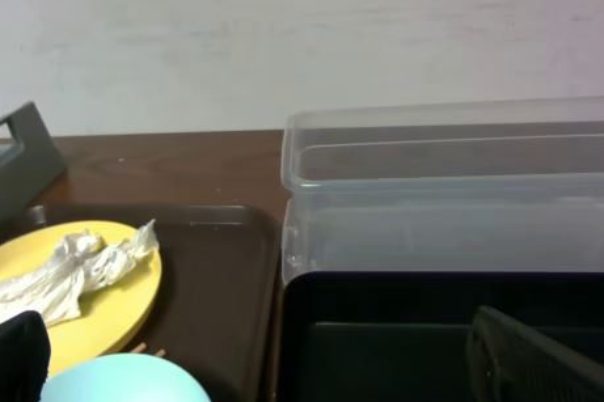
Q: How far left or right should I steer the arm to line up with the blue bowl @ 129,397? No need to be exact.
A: 7 cm to the left.
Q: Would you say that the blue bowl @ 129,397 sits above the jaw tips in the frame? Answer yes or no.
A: No.
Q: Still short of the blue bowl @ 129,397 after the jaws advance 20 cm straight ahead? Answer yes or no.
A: No.
